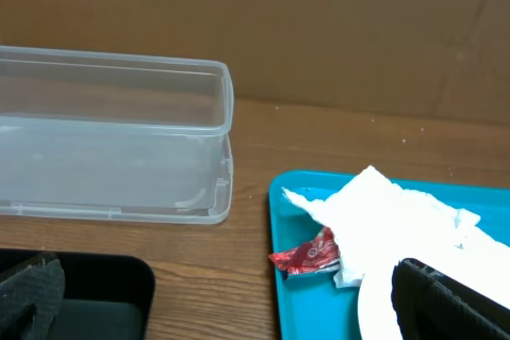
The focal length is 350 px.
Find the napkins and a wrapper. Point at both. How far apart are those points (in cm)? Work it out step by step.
Napkins: pixel (399, 223), depth ≈ 33.0 cm
Wrapper: pixel (309, 255), depth ≈ 28.7 cm
Gap across the image ≈ 9.8 cm
Depth gap = 33.0 − 28.7 = 4.3 cm
Distance = √(gap across the image² + depth gap²) = √(9.8² + 4.3²) = 10.7 cm
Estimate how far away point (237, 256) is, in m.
0.309
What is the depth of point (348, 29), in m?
0.549
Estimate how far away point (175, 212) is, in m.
0.343
